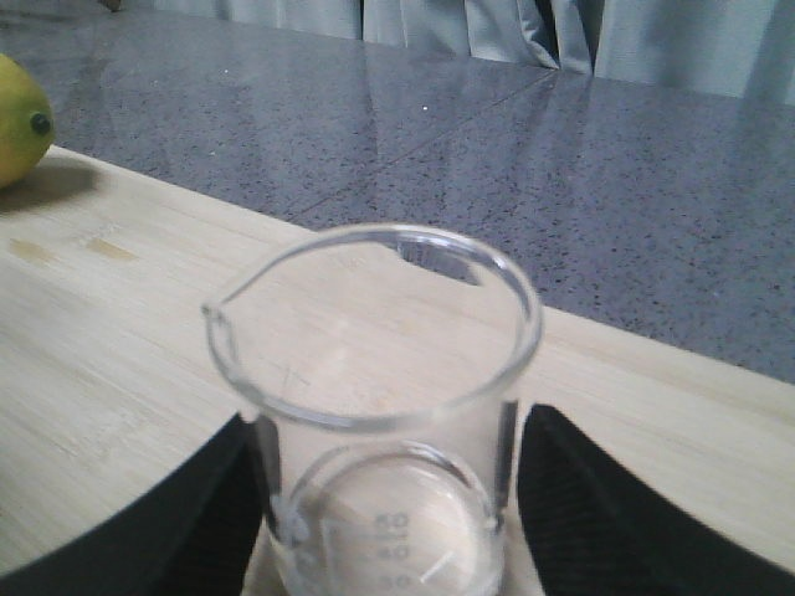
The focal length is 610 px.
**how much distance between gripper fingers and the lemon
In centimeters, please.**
21.7 cm.

